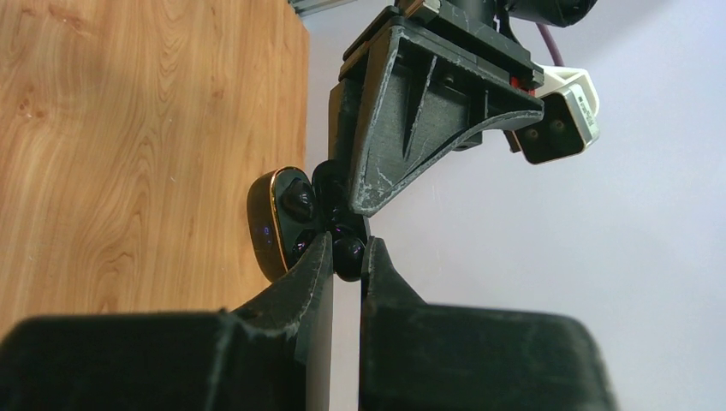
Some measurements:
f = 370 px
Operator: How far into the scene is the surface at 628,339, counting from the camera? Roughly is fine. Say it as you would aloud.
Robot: Forty-seven centimetres.
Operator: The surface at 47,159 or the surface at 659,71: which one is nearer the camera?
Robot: The surface at 47,159.
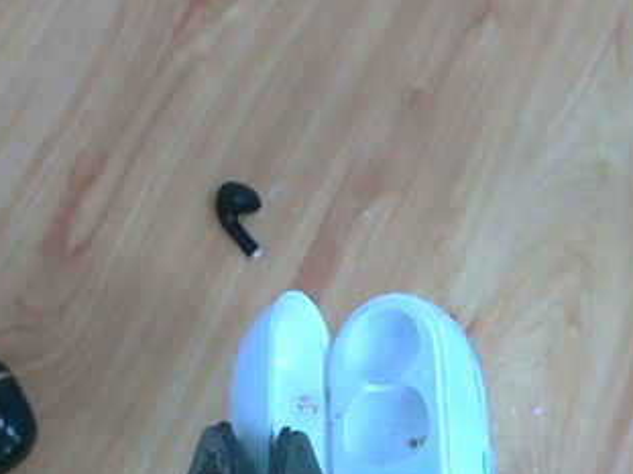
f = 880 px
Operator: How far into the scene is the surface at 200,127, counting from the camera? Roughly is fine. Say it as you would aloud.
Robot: Thirty-eight centimetres.
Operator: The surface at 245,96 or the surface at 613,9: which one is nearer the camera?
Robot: The surface at 245,96.
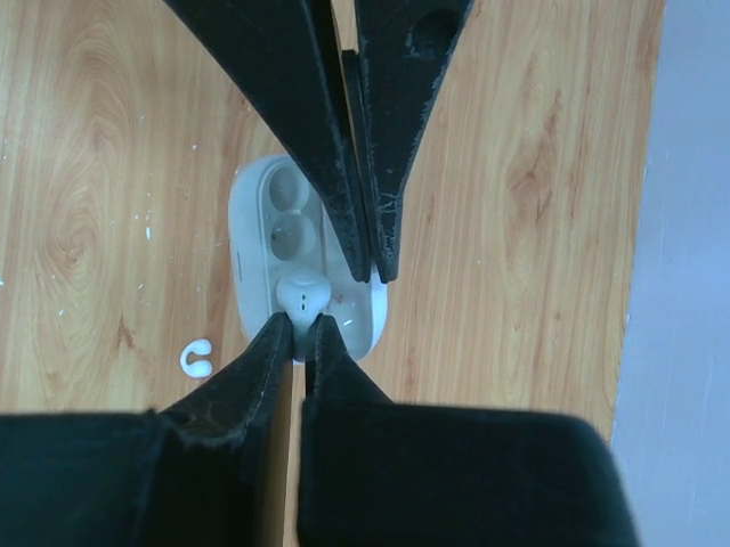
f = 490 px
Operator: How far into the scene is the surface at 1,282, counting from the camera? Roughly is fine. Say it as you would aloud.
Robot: Twenty-nine centimetres.
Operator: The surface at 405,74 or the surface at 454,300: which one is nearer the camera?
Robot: The surface at 405,74.
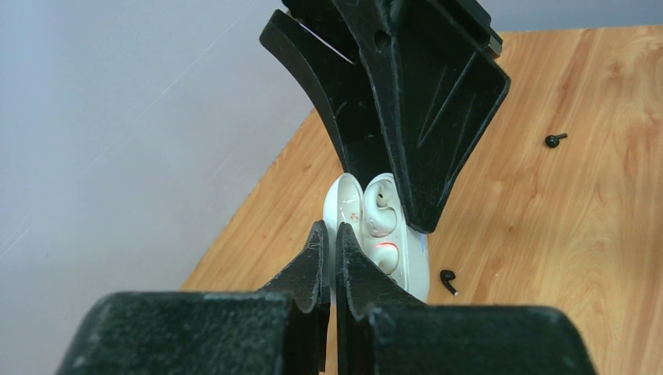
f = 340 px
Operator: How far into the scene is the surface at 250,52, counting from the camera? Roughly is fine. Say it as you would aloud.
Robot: Fifty-eight centimetres.
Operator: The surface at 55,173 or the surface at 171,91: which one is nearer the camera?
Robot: The surface at 55,173.
